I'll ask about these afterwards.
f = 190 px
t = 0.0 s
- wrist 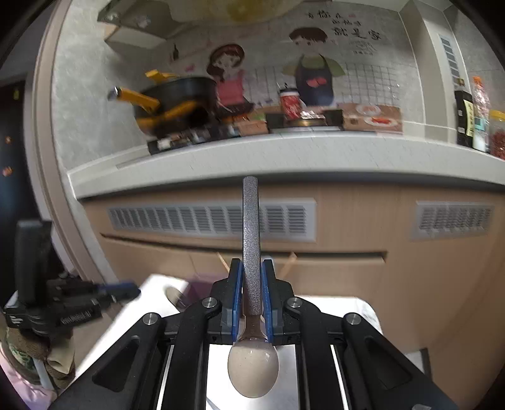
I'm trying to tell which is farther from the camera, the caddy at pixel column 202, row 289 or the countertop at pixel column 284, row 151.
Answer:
the caddy
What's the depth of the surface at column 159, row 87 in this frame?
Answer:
0.434 m
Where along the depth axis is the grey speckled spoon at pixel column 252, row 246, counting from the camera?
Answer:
0.133 m
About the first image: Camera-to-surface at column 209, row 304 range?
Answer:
0.077 m
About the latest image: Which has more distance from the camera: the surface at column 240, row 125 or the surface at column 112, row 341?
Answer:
the surface at column 240, row 125
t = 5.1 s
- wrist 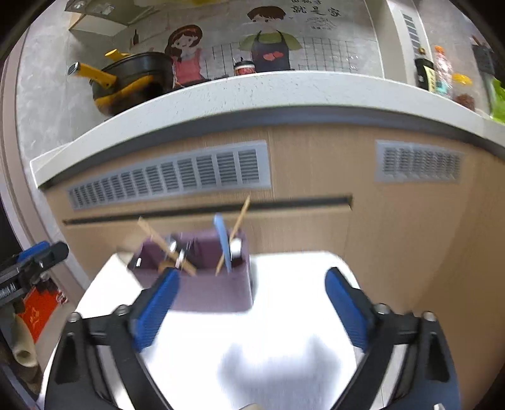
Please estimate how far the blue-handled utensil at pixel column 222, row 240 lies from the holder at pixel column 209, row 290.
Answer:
0.075 m
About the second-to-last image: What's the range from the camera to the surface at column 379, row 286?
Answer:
0.340 m
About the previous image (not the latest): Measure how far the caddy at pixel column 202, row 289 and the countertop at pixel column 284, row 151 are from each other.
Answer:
0.283 m
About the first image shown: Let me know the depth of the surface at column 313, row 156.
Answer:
0.256 m
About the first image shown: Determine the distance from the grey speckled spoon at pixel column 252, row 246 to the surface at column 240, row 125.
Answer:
0.820 m
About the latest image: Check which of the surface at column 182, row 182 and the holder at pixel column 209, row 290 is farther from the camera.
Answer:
the surface at column 182, row 182
